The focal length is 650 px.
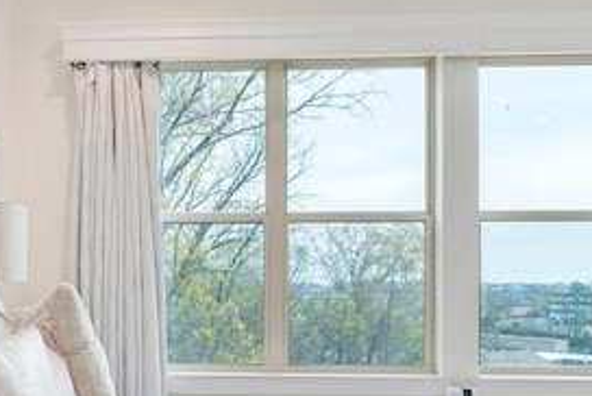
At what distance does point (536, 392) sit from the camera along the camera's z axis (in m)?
3.06

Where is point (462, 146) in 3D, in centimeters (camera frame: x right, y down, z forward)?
(75, -21, 323)

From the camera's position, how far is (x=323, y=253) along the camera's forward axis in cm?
323

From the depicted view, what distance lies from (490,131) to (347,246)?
0.88 m

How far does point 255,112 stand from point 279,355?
1203 mm

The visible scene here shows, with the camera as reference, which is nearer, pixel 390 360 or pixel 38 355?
pixel 38 355

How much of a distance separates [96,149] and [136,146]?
0.18m

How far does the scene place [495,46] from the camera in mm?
3234

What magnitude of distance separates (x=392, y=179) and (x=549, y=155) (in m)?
0.75

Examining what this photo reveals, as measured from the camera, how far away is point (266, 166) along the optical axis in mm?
3253

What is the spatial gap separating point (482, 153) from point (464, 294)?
0.71 metres

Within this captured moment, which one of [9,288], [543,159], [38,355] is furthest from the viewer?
[543,159]

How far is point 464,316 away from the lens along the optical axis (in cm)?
310

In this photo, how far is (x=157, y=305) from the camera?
2.87 metres

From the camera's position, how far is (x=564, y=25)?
10.7ft

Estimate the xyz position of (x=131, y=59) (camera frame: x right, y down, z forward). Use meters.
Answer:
(-0.76, -0.62, 3.03)

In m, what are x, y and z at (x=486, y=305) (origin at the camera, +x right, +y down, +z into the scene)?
(0.91, 0.54, 3.27)

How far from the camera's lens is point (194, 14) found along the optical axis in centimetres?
317

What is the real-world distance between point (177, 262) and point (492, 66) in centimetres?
179

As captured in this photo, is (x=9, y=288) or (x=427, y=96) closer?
(x=9, y=288)

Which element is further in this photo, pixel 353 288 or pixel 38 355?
pixel 353 288

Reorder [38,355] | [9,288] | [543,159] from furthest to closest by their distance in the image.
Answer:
1. [543,159]
2. [9,288]
3. [38,355]

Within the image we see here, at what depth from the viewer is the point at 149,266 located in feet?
9.48
